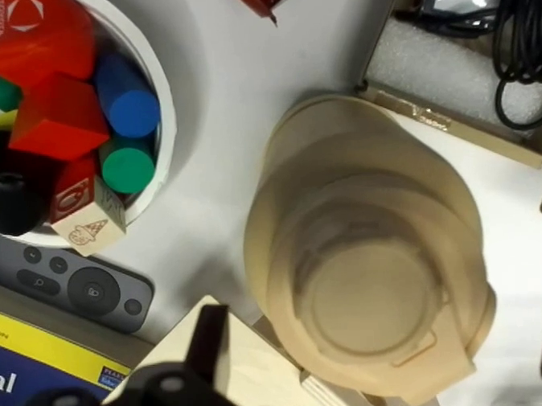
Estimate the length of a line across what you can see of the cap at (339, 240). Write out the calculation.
Physical span ≈ 8.9 cm
Edge pixels: (248, 215), (488, 281)
Span in the image = √((488 − 248)² + (281 − 215)²) = 249 px
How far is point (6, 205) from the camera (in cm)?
33.9
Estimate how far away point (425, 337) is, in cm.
17.6
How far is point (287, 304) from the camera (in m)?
0.17
